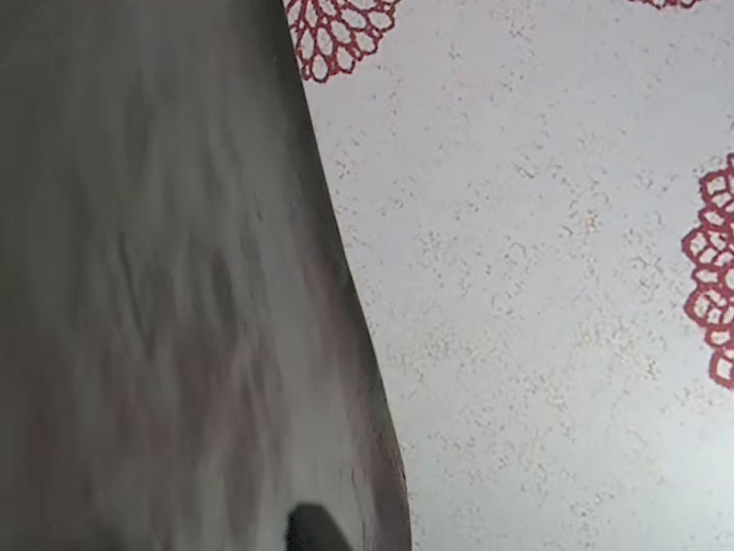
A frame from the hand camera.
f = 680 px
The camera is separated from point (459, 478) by 80.3 centimetres.
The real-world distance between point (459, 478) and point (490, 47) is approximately 42.7 centimetres.
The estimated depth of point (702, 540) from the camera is 81.4 centimetres.
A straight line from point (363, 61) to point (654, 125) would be 29.4 centimetres long.
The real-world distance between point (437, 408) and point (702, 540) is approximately 26.0 centimetres.
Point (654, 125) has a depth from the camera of 77.5 centimetres.
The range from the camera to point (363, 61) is 75.9 centimetres.
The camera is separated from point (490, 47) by 76.2 centimetres.
